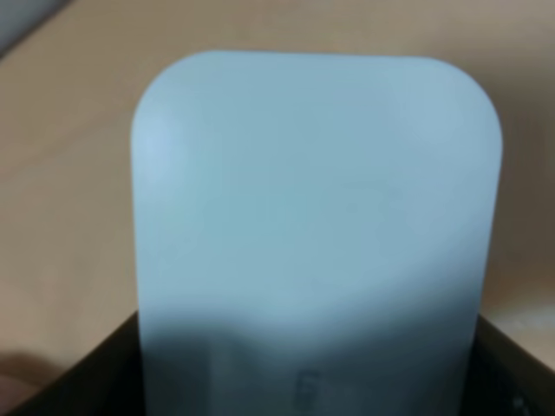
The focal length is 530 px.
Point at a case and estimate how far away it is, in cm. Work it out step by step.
Location: (311, 217)
Edges: (135, 233), (490, 233)
Span in the image = 490 - 135 = 355 px
True span ≈ 5.7 cm
Depth = focal length · true span / span in the image = 530 · 5.7 / 355 = 8.5 cm
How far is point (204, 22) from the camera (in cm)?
26.7
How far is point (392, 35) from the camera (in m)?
0.251
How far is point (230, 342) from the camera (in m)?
0.088
